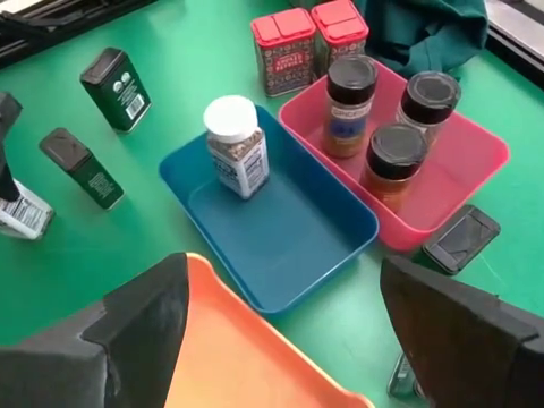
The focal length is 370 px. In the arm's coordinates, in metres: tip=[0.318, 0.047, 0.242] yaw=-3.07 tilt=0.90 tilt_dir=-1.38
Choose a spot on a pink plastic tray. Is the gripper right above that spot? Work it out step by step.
Pink plastic tray: pixel (470, 153)
Spot straight below the gripper: (303, 360)
Error right in the picture ≈ 0.173 m
Error up in the picture ≈ 0.183 m
Picture right, in the arm's axes = (cos(yaw), sin(yaw)) = (cos(-3.07), sin(-3.07)) = (-0.997, -0.072)
Picture up, in the arm's axes = (-sin(yaw), cos(yaw)) = (0.072, -0.997)
Move = error right × picture right + error up × picture up = 0.173 × (-0.997, -0.072) + 0.183 × (0.072, -0.997) = (-0.159, -0.195) m
Target = tip + move = (0.318, 0.047) + (-0.159, -0.195) = (0.159, -0.148) m
Distance to move = √((-0.159)² + (-0.195)²) = 0.252 m
Lined up (within 0.02 m)? 0.252 ≥ 0.02, so no
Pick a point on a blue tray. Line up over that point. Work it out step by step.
Blue tray: pixel (285, 236)
Spot straight below the gripper: (303, 360)
Error right in the picture ≈ -0.012 m
Error up in the picture ≈ 0.124 m
Picture right, in the arm's axes = (cos(yaw), sin(yaw)) = (cos(-3.07), sin(-3.07)) = (-0.997, -0.072)
Picture up, in the arm's axes = (-sin(yaw), cos(yaw)) = (0.072, -0.997)
Move = error right × picture right + error up × picture up = -0.012 × (-0.997, -0.072) + 0.124 × (0.072, -0.997) = (0.021, -0.123) m
Target = tip + move = (0.318, 0.047) + (0.021, -0.123) = (0.339, -0.076) m
Distance to move = √(0.021² + (-0.123)²) = 0.125 m
Already lined up (within 0.02 m)? 0.125 ≥ 0.02, so no
